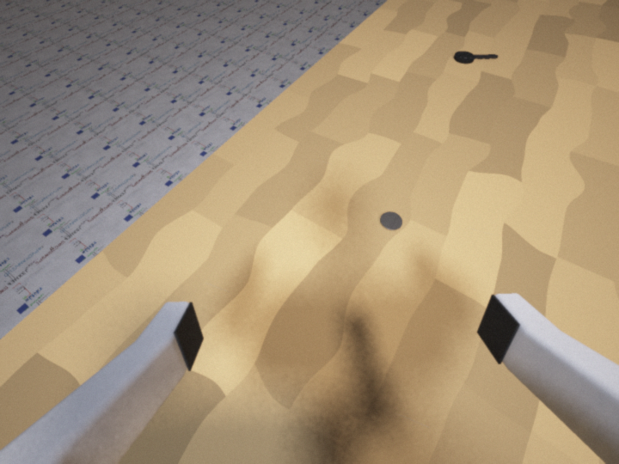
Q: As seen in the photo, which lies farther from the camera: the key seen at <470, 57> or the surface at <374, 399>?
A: The key seen at <470, 57>.
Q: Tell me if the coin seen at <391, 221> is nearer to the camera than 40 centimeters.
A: Yes.
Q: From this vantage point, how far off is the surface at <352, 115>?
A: ~31.1 centimeters.
